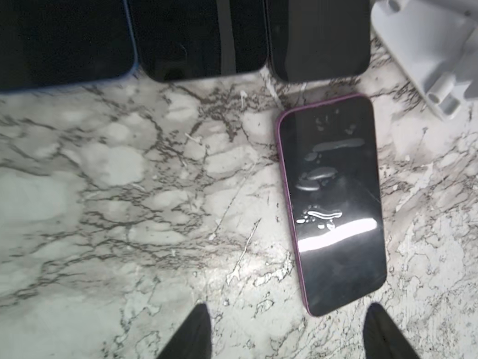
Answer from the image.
[request] Dragging the purple-edged phone to the right in the image: toward the centre or away from the centre?
[reply] Away from the centre.
[request] If you stood in front of the camera looking at it, would the purple-edged phone be on your left?
[reply] Yes.
